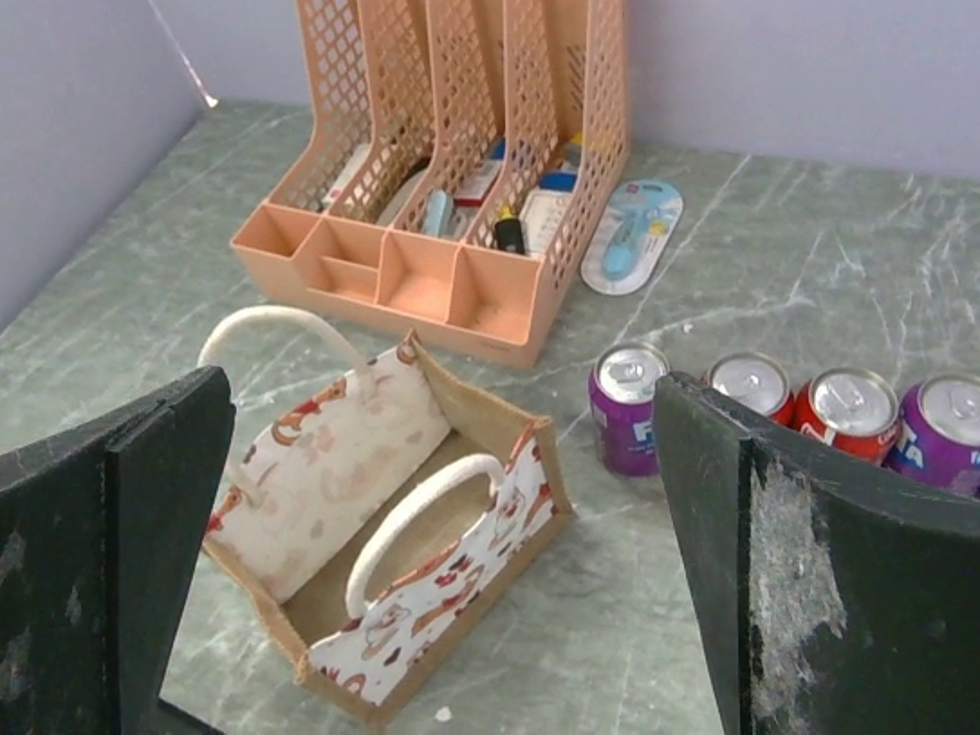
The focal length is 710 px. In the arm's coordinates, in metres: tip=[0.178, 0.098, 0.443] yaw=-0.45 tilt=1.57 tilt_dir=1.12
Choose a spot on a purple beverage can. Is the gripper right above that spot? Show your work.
Purple beverage can: pixel (621, 383)
Spot straight below the gripper: (594, 722)
Gap right in the image ≈ 0.047 m
Gap up in the image ≈ 0.196 m
Image right, in the arm's axes = (cos(yaw), sin(yaw)) = (cos(-0.45), sin(-0.45)) = (0.900, -0.435)
Image up, in the arm's axes = (-sin(yaw), cos(yaw)) = (0.435, 0.900)
Move = gap right · image right + gap up · image up = 0.047 · (0.900, -0.435) + 0.196 · (0.435, 0.900) = (0.128, 0.156) m
New position = tip + move = (0.178, 0.098) + (0.128, 0.156) = (0.306, 0.254) m
Distance to move = √(0.128² + 0.156²) = 0.202 m
Lined up (within 0.02 m)? 0.202 ≥ 0.02, so no
